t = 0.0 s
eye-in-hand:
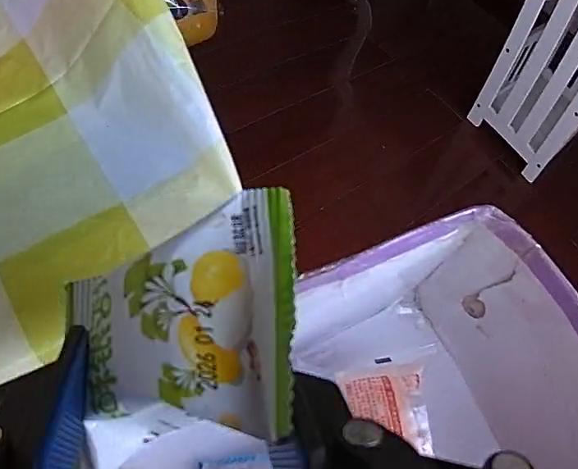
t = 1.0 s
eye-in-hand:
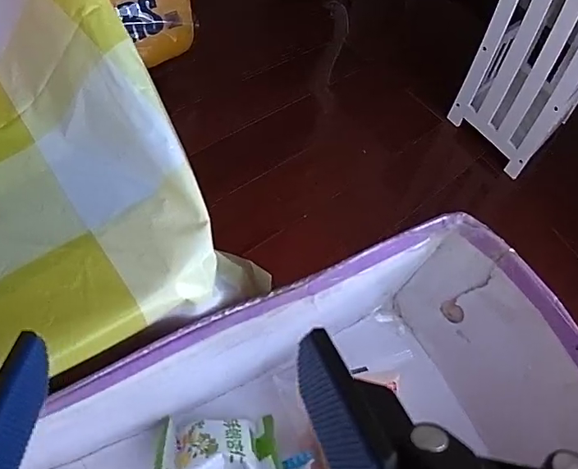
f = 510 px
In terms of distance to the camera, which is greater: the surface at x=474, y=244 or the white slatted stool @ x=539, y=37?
the white slatted stool @ x=539, y=37

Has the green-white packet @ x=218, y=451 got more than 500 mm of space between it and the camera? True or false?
false

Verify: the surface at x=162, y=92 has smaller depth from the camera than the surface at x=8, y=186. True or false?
false

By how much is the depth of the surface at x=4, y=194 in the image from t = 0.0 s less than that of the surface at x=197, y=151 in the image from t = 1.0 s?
807 mm

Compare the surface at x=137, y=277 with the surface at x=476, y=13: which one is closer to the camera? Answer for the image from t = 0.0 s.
the surface at x=137, y=277

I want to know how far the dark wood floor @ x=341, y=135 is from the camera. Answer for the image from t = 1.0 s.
1080 mm

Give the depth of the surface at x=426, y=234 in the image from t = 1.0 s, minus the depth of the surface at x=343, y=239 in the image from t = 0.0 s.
-675 mm

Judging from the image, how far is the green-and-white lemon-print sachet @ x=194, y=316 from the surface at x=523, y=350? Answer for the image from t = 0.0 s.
245 mm

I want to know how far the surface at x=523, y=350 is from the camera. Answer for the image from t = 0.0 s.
275 mm

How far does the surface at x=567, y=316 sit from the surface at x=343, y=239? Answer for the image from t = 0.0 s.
689 mm

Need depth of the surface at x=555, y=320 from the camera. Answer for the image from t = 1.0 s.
239 mm

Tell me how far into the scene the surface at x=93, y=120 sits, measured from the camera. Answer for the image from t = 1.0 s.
199 mm

